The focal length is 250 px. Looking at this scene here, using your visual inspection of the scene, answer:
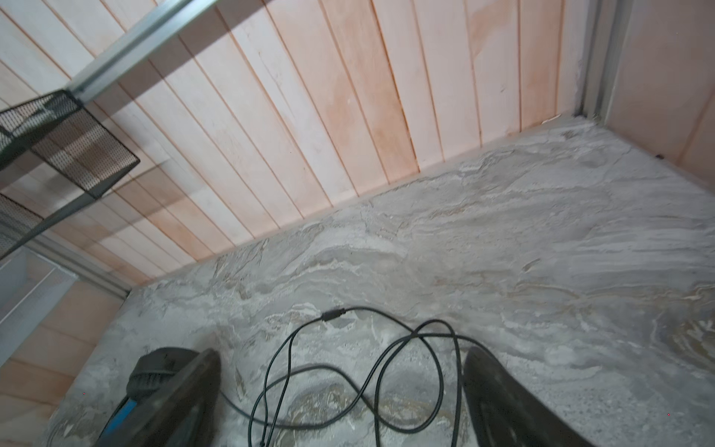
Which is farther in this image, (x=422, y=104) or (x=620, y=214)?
(x=422, y=104)

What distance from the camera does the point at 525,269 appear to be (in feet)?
0.95

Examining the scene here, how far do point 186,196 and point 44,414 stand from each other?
575 millimetres

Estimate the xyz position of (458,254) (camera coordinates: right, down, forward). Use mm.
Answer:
(162, 46, 340)

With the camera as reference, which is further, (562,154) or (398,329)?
(562,154)

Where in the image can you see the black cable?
(332,314)

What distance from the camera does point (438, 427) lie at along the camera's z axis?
23.9 cm

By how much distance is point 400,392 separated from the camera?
27.1 centimetres

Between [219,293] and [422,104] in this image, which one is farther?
[219,293]

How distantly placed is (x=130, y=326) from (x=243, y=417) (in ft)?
1.53

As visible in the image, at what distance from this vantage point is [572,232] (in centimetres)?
29.3

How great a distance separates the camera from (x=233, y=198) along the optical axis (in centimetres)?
56.7

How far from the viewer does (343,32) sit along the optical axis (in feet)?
1.23

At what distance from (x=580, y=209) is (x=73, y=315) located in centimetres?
109.1

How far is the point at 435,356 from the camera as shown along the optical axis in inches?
10.81

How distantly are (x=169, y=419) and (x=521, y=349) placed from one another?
297 mm

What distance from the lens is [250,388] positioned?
1.157ft

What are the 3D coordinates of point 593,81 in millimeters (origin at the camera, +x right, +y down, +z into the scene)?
(388, -195, 383)
